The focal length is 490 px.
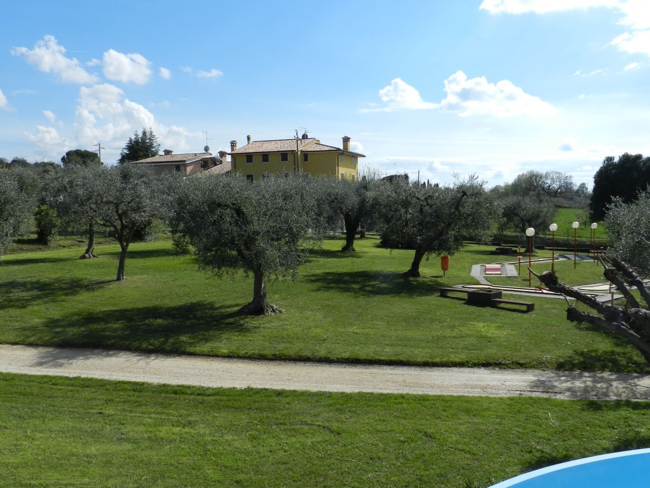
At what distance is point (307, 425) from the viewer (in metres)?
10.3

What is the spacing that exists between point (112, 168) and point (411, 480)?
37.7 metres

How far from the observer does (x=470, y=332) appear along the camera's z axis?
17768 mm

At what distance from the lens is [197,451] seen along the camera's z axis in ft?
29.9

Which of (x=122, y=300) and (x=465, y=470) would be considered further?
(x=122, y=300)

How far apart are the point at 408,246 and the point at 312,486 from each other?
3985 cm

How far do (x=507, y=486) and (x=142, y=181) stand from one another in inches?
1004

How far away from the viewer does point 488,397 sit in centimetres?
1202

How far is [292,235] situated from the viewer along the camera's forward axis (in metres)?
19.7

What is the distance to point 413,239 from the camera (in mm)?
29300

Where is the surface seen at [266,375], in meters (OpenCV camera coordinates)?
(-1.64, 3.66, 13.71)

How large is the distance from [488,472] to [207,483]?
4.72 meters

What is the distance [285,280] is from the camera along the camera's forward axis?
21044mm

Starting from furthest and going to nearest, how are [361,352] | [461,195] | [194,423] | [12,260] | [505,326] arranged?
[12,260] → [461,195] → [505,326] → [361,352] → [194,423]

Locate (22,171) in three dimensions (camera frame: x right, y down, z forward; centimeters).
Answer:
(-3148, -758, 5093)

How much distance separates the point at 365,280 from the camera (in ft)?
94.4

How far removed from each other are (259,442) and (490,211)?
22383mm

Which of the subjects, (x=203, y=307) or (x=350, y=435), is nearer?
(x=350, y=435)

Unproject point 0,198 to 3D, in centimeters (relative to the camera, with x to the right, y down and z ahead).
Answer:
(-1359, -192, 2051)

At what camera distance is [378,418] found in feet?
35.1

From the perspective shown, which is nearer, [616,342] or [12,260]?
[616,342]

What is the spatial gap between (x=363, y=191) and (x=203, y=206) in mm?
24759

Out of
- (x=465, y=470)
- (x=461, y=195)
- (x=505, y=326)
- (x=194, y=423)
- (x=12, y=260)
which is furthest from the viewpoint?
(x=12, y=260)
